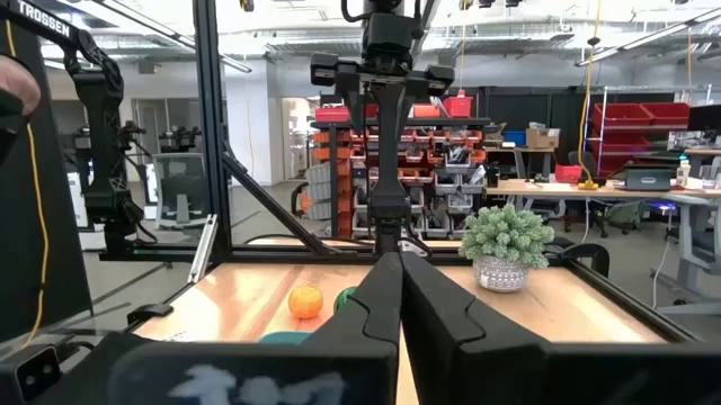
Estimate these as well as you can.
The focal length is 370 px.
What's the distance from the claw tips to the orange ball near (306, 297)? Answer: 44.8 cm
